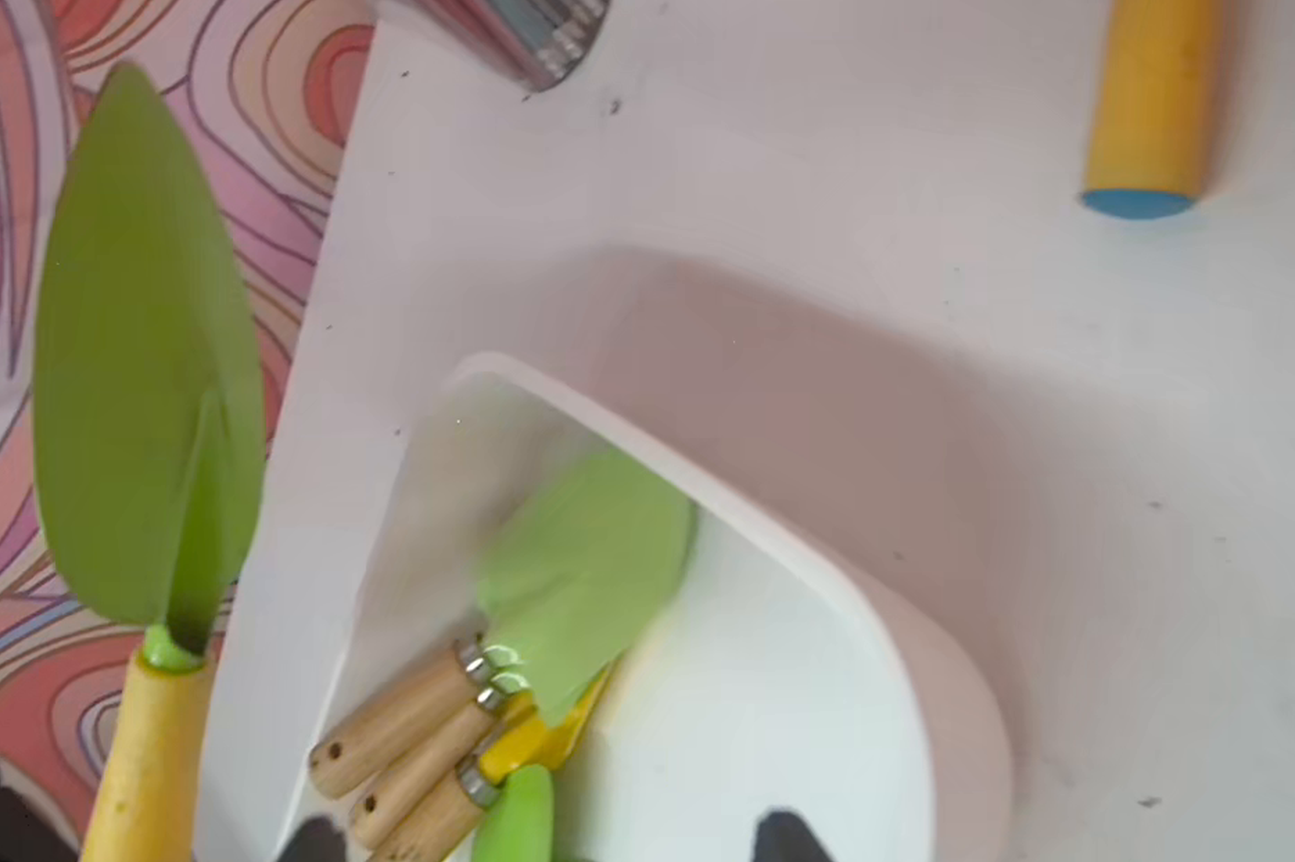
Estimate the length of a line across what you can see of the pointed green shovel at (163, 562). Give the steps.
Actual size ~ 3.8 cm
Opposite edges: (56, 565), (243, 560)
Size in the image = sqrt((243 - 56)**2 + (565 - 560)**2) = 187 px
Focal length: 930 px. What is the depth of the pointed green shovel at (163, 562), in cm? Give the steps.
Depth = focal length * actual size / size in the image = 930 * 3.8 / 187 = 18.9 cm
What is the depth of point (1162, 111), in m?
0.23
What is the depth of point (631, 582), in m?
0.34
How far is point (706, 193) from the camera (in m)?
0.39
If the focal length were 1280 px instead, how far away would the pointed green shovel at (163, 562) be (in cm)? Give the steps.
Depth = focal length * actual size / size in the image = 1280 * 3.8 / 187 = 26.0 cm
